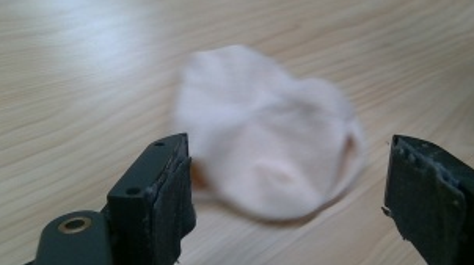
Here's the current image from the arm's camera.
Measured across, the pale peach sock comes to 97 mm.
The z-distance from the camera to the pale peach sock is 165 mm.
